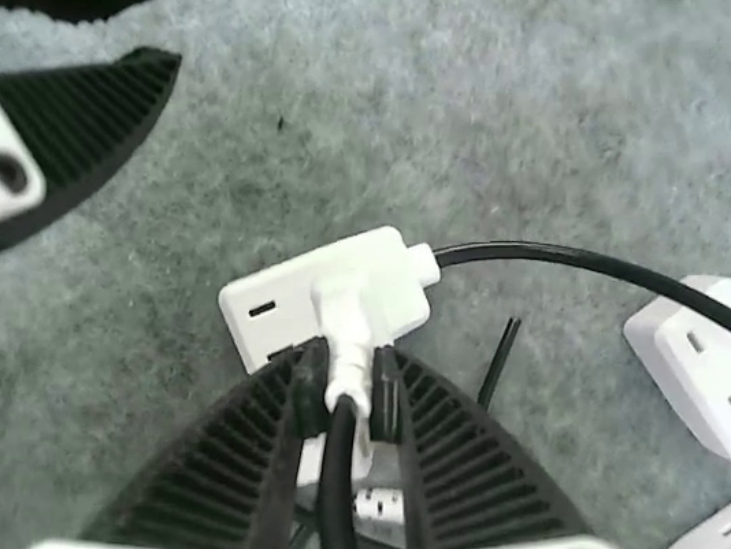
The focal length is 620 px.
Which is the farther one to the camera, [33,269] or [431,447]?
[33,269]

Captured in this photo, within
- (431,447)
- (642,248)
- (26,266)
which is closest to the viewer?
(431,447)

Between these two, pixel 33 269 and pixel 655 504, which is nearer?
pixel 33 269

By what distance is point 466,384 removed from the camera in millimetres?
172

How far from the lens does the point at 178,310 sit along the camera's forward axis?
0.161 meters

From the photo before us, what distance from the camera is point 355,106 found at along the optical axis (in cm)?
16.4

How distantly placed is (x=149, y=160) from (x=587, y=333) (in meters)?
0.128

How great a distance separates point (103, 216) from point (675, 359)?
6.00 inches

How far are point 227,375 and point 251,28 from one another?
3.53 inches

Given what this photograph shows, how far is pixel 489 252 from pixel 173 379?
9.0 centimetres

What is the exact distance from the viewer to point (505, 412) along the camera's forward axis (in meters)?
0.174

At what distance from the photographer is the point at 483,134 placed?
0.553 feet

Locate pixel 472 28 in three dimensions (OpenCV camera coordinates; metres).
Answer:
(0.029, -0.067, 0.167)

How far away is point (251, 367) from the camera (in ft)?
0.483

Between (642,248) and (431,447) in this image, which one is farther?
(642,248)

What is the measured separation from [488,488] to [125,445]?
0.354 feet

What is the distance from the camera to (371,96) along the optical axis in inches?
6.46

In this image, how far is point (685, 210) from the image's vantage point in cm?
17.8

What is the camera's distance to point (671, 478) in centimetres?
18.1

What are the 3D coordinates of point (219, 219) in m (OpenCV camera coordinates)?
(-0.037, -0.014, 0.161)

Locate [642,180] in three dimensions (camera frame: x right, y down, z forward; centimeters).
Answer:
(8.1, -2.7, 17.6)

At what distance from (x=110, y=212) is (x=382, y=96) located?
0.076 m

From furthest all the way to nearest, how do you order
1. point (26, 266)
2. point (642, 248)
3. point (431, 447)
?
point (642, 248)
point (26, 266)
point (431, 447)
